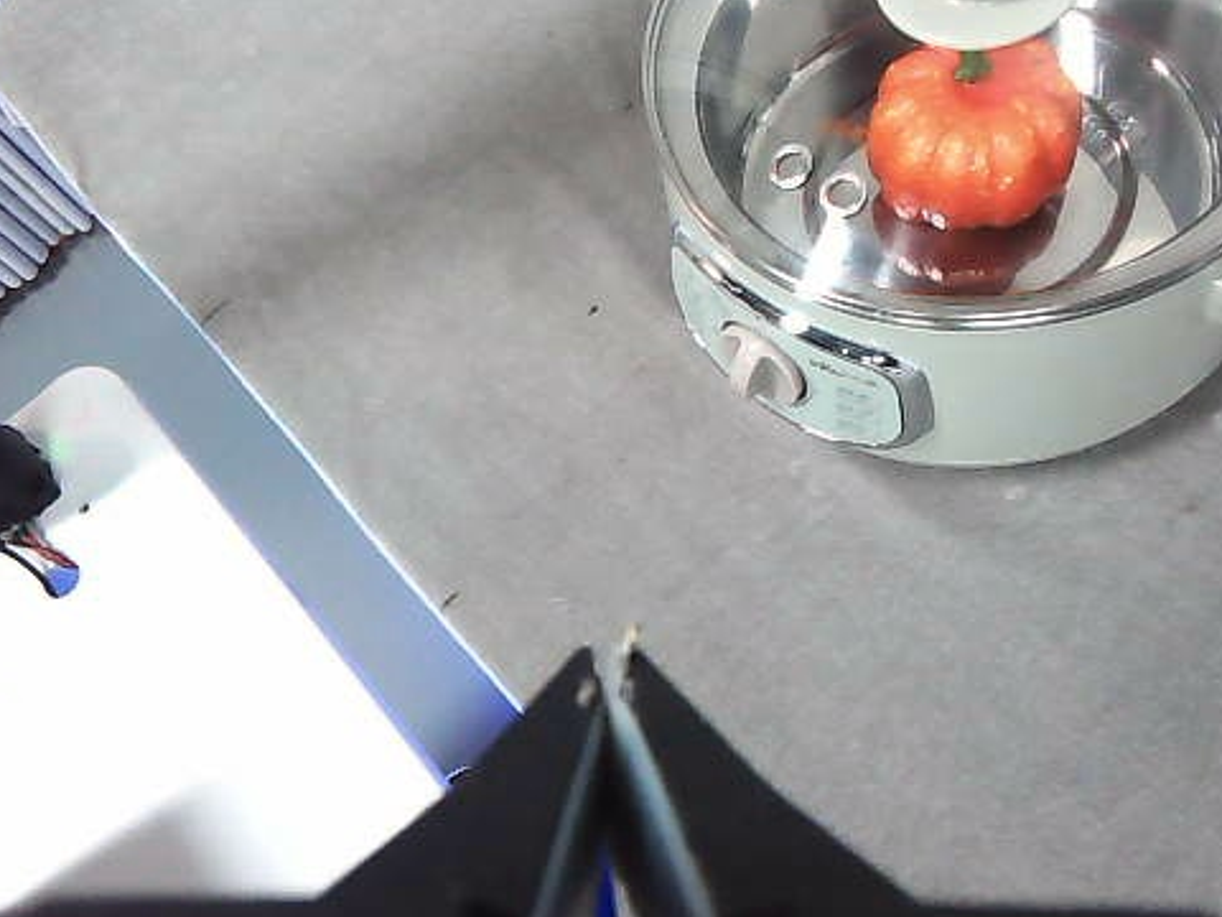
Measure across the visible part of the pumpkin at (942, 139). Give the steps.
Real span ≈ 8.0 cm
Edges: (864, 145), (1079, 130)
Span in pixels = √((1079 − 864)² + (145 − 130)²) = 216 px
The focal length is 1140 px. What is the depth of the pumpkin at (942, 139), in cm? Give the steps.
Distance = focal length × real span ÷ span in pixels = 1140 × 8.0 ÷ 216 = 42.2 cm
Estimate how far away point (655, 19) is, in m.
0.452
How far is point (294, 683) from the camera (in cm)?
52.4
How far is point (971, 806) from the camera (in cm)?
43.8
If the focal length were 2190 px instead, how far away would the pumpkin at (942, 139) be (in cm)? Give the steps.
Distance = focal length × real span ÷ span in pixels = 2190 × 8.0 ÷ 216 = 81.1 cm
